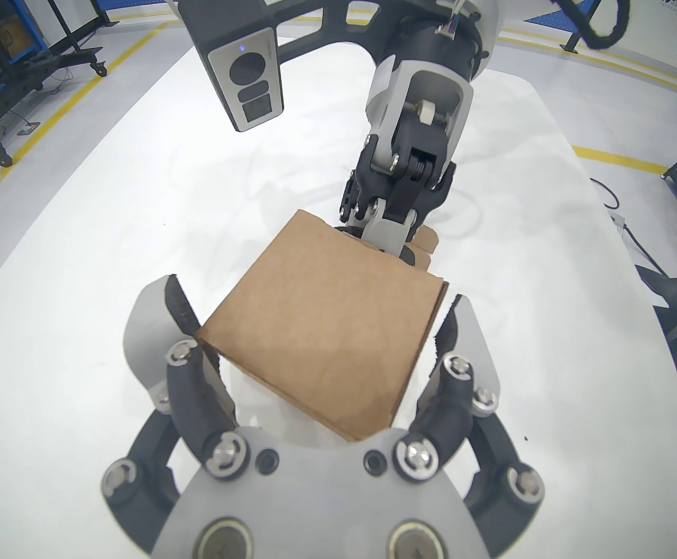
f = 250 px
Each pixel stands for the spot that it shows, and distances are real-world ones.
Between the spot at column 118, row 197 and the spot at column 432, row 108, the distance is 11.0 in.
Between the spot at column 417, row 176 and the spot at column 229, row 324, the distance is 4.1 in.
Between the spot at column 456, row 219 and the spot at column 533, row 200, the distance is 4.2 in.
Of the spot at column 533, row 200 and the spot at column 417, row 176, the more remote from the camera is the spot at column 533, row 200.
